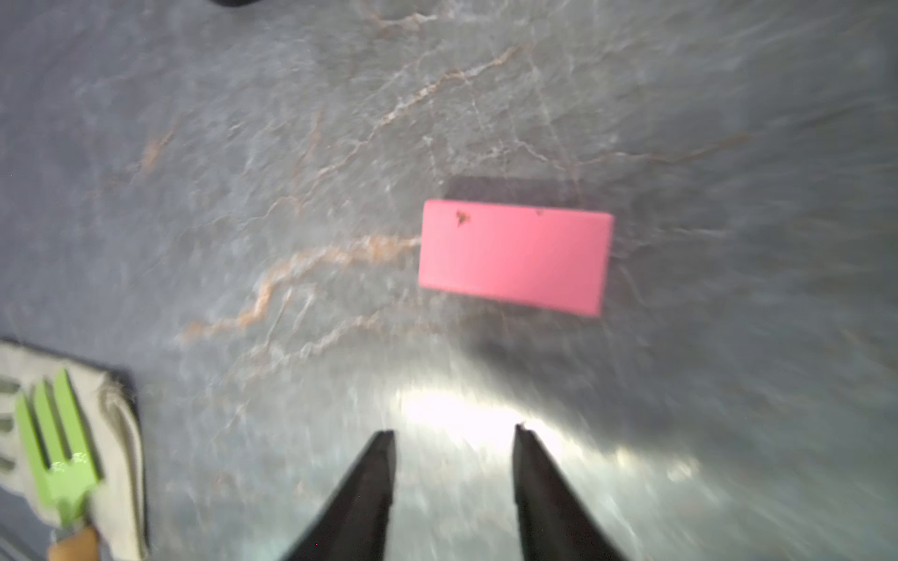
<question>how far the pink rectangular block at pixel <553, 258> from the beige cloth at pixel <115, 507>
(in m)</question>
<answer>0.336</answer>
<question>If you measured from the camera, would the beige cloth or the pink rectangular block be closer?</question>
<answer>pink rectangular block</answer>
